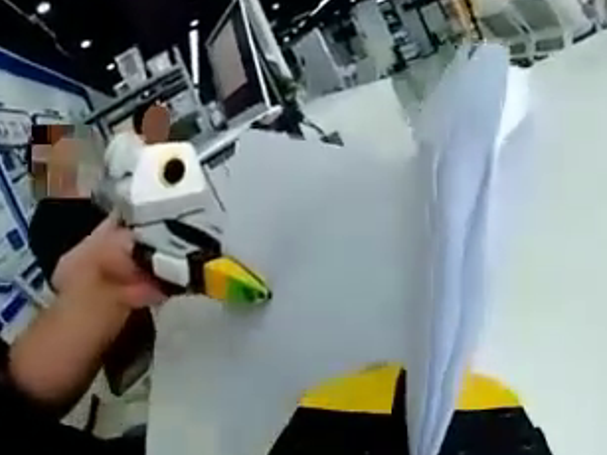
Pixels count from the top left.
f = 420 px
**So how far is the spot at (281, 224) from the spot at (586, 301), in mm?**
190 millimeters

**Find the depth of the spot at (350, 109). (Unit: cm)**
200.0 centimeters

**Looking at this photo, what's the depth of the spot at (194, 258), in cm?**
29.8 centimeters

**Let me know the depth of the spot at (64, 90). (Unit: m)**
4.203 meters

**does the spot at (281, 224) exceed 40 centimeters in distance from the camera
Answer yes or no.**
no

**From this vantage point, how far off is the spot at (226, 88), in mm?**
966 millimeters

